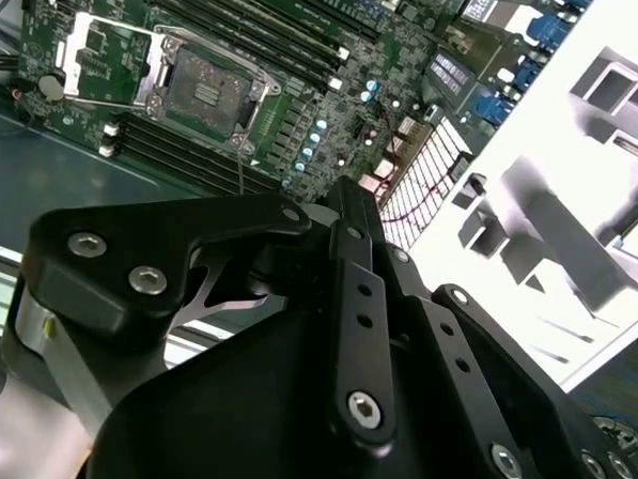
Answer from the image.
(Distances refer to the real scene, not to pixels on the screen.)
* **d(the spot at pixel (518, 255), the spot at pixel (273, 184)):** 24.5 cm
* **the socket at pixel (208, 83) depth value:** 32.8 cm
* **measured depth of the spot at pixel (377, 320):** 8.8 cm
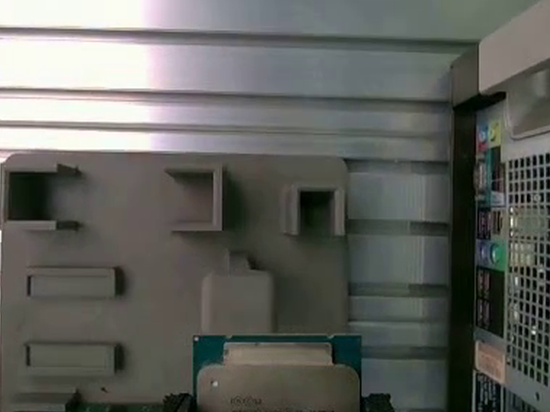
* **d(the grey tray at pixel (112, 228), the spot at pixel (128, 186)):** 2.8 cm
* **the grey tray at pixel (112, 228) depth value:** 35.7 cm
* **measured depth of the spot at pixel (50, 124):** 36.3 cm
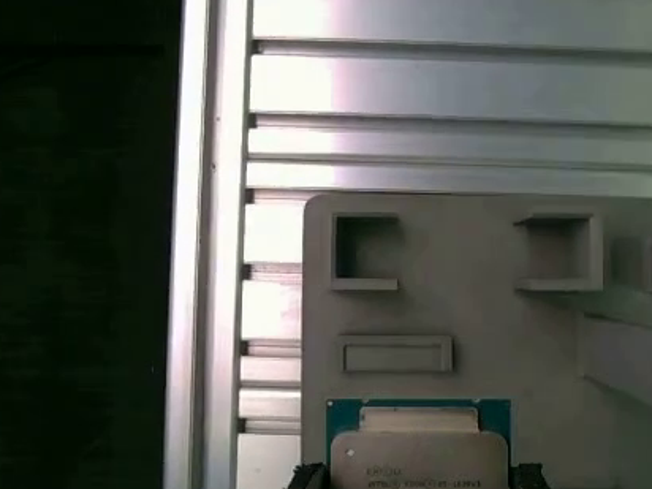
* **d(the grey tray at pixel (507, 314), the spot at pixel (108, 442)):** 103.9 cm
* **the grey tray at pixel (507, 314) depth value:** 31.5 cm
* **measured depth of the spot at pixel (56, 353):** 118.7 cm
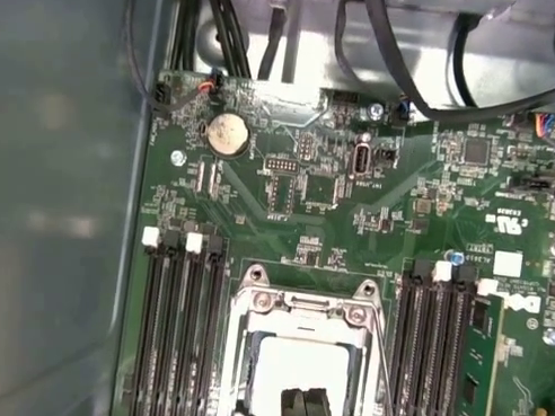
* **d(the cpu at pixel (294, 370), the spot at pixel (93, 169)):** 12.8 cm
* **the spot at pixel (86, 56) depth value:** 15.8 cm
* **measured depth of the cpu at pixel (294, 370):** 21.0 cm
